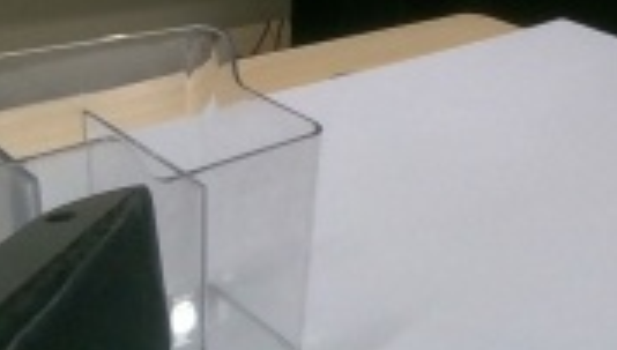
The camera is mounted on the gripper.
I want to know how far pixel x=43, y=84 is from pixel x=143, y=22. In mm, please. About 1605 mm.
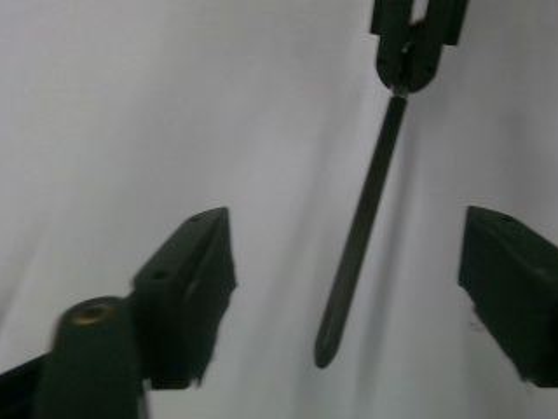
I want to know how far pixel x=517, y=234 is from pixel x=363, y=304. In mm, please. About 95 mm.
